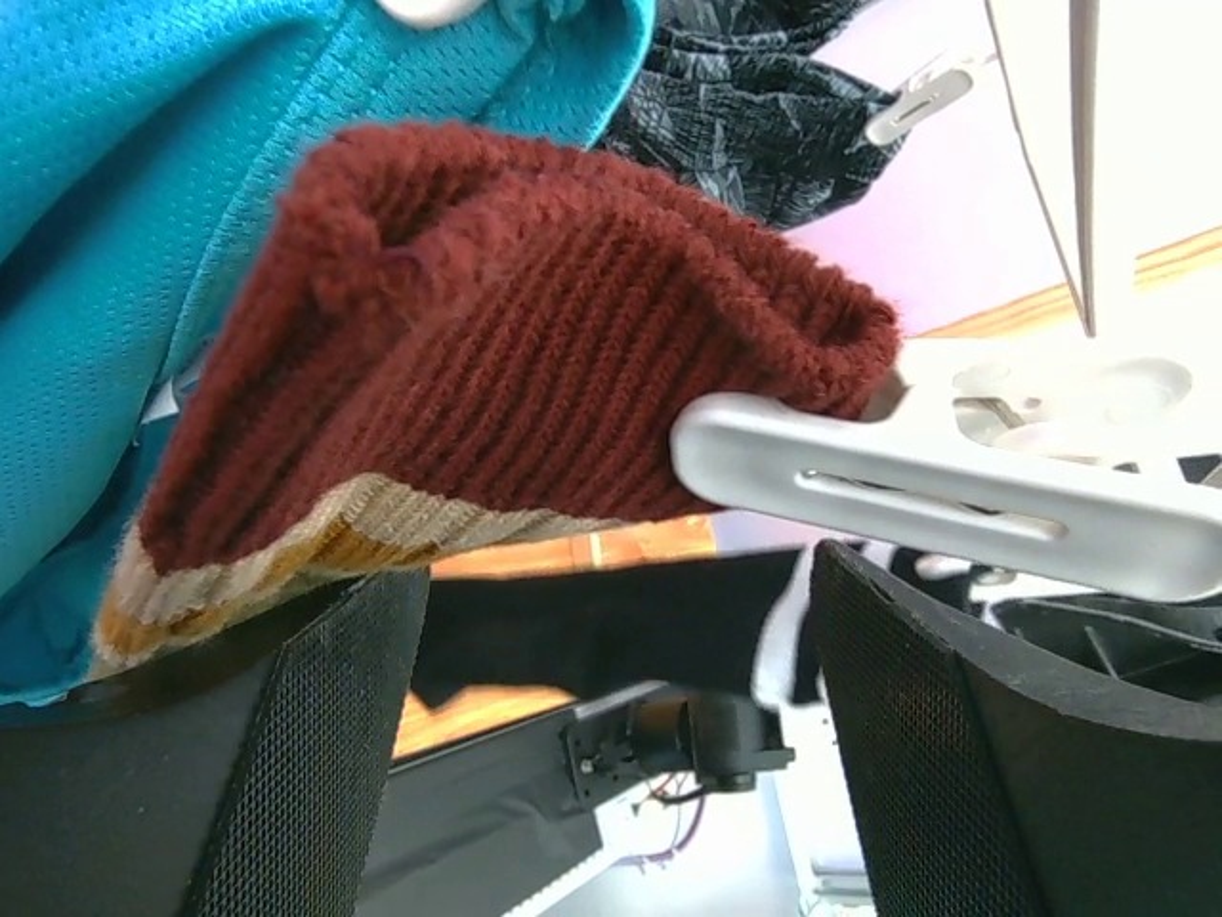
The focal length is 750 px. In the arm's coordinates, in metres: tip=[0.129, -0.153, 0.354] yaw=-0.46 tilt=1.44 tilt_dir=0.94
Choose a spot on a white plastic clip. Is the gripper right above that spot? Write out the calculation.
White plastic clip: at (917, 488)
Where the gripper would land: (25, 727)
Offset right in the image ≈ -0.028 m (measured parallel to the ground, though from here the point appears right of the landing spot)
Offset up in the image ≈ -0.014 m (measured parallel to the ground, though from here the point appears above the landing spot)
Image right, in the arm's axes = (cos(yaw), sin(yaw)) = (cos(-0.46), sin(-0.46)) = (0.896, -0.444)
Image up, in the arm's axes = (-sin(yaw), cos(yaw)) = (0.444, 0.896)
Move = offset right * image right + offset up * image up = -0.028 * (0.896, -0.444) + (-0.014) * (0.444, 0.896) = (-0.031, 0.000) m
Target = tip + move = (0.129, -0.153) + (-0.031, 0.000) = (0.098, -0.153) m
Distance to move = sqrt((-0.031)^2 + 0.000^2) = 0.031 m
Lined up (within 0.02 m)? 0.031 >= 0.02, so no
